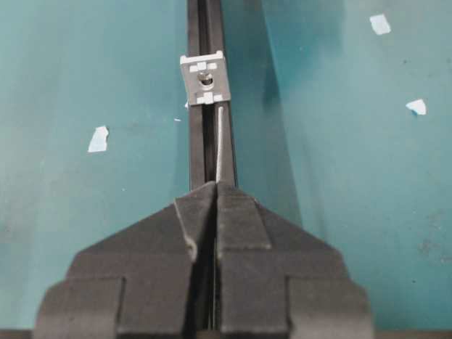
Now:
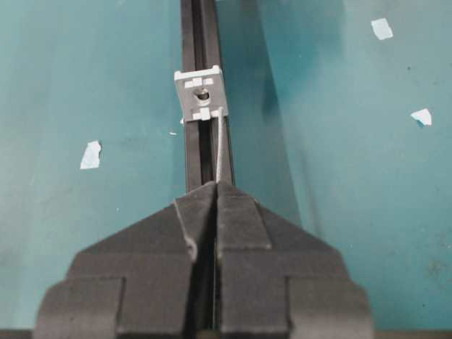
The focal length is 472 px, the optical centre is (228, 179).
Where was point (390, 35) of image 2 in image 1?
[388, 30]
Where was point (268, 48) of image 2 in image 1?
[270, 41]
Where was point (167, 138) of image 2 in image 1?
[172, 123]
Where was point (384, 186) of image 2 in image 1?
[379, 172]
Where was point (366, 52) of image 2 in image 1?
[365, 46]
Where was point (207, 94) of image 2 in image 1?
[210, 79]
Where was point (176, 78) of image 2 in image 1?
[182, 62]
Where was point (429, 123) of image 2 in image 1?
[424, 112]
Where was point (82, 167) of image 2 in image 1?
[90, 150]
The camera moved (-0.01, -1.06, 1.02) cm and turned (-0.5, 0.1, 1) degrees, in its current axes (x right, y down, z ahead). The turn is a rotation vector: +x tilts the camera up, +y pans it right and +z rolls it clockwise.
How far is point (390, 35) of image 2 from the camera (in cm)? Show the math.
In image 1: (388, 30)
Lens distortion: small
With the camera's turn undone = (388, 30) rotated by (0.5, -0.1, -1) degrees = (385, 23)
Parallax in y = 23 - 35 = -12 px
Pixels from centre = 23 - 179 = -156 px
Depth = (focal length * move down - pixels from centre * move ahead) / parallax = (472 * (-1.06) - (-156) * 1.02) / (-12) = (-500.32 - (-159.12)) / (-12) = -341.2 / (-12) = 28.4 cm
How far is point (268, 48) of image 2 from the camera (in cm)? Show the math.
In image 1: (270, 41)
Lens distortion: small
With the camera's turn undone = (270, 41) rotated by (0.5, -0.1, -1) degrees = (267, 36)
Parallax in y = 36 - 48 = -12 px
Pixels from centre = 36 - 179 = -143 px
Depth = (focal length * move down - pixels from centre * move ahead) / parallax = (472 * (-1.06) - (-143) * 1.02) / (-12) = (-500.32 - (-145.86)) / (-12) = -354.46 / (-12) = 29.5 cm
